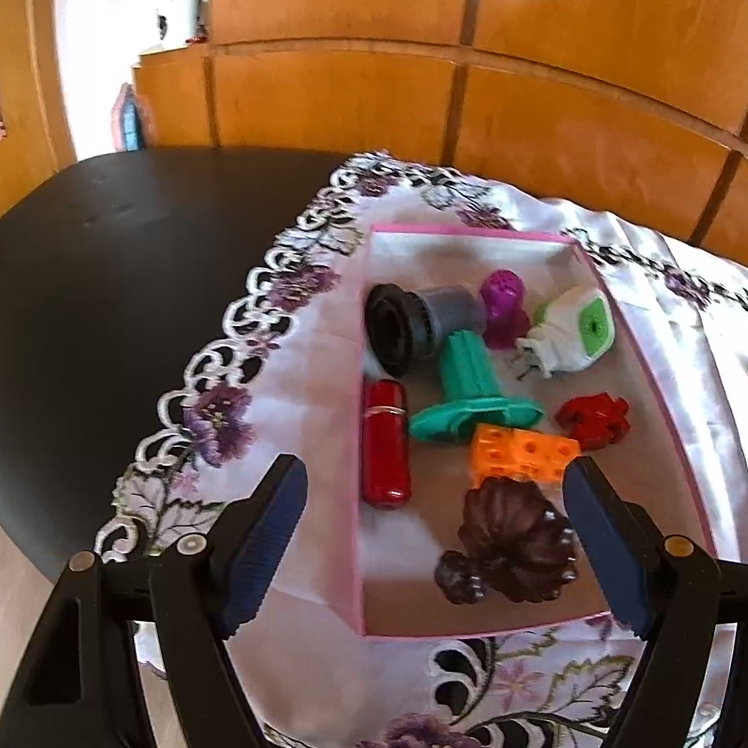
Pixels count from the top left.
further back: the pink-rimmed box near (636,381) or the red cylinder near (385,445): The pink-rimmed box.
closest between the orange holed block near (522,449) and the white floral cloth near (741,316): The orange holed block.
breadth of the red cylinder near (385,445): 2.6 cm.
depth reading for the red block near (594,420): 24.0 cm.
